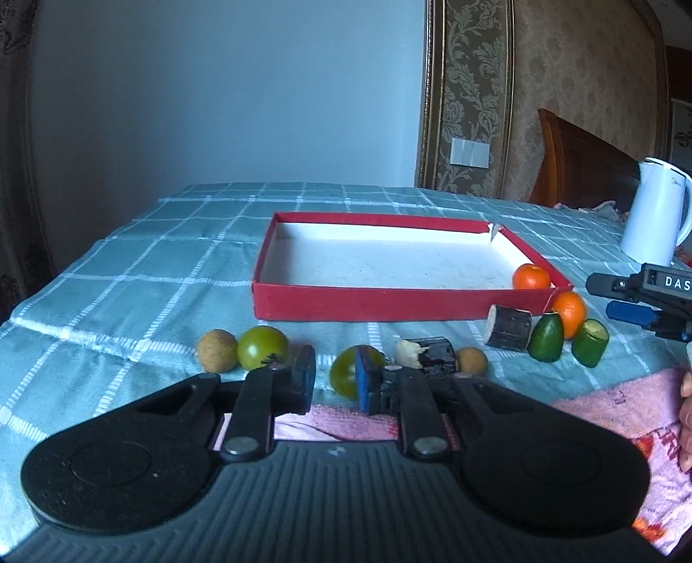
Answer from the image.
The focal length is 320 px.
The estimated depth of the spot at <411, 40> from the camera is 0.804 m.
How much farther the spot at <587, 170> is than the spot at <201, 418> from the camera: 1.065 m.
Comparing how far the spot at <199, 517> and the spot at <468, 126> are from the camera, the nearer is the spot at <199, 517>.
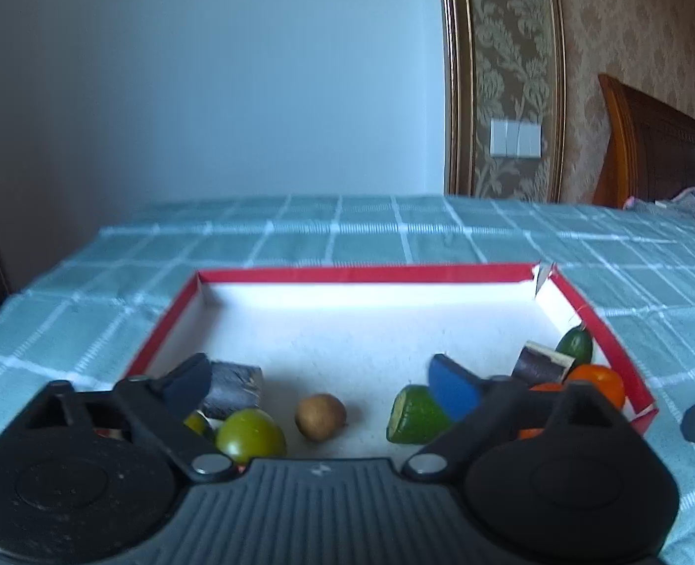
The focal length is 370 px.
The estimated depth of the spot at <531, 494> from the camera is 0.050 m.
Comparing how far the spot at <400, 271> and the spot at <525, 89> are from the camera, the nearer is the spot at <400, 271>.
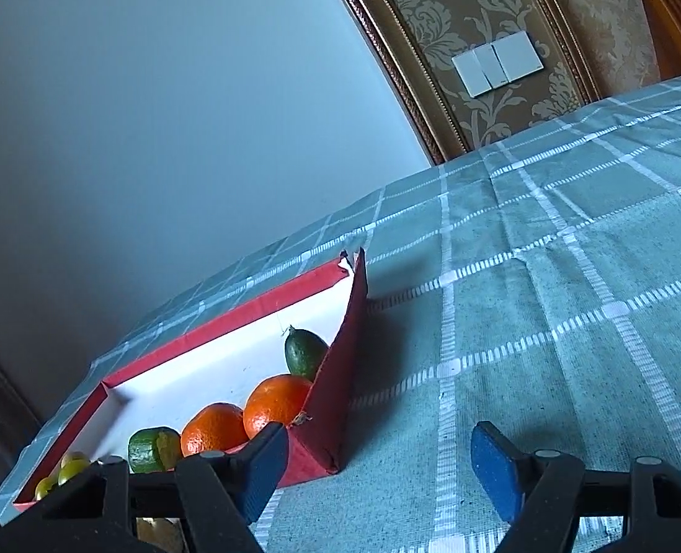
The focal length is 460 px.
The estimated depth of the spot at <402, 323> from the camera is 0.298 m.
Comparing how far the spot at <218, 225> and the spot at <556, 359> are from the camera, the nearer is the spot at <556, 359>.
